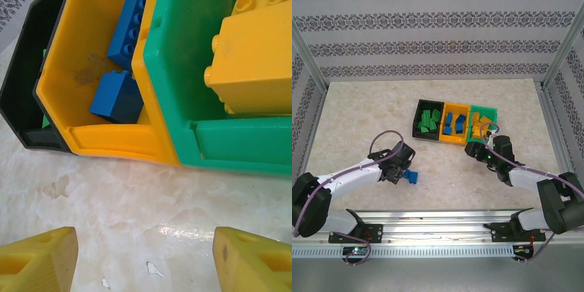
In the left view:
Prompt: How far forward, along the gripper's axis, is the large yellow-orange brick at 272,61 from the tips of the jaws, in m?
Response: 0.019 m

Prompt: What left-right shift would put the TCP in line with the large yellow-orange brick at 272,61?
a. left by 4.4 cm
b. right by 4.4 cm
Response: b

